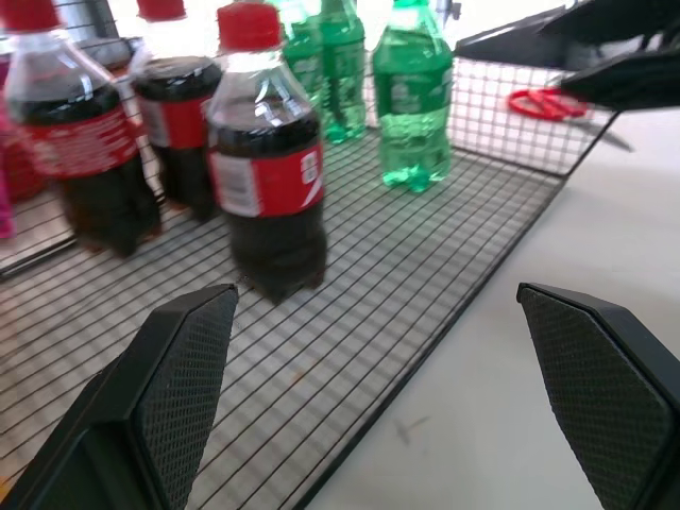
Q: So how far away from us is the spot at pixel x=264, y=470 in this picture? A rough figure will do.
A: 0.18m
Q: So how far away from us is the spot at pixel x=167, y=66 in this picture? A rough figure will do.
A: 0.26m
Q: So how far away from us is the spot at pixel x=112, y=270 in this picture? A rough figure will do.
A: 0.29m
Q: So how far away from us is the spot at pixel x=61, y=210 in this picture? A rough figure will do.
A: 0.27m
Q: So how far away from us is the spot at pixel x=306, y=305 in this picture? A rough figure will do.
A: 0.26m
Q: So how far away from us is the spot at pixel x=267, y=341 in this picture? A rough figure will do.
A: 0.24m
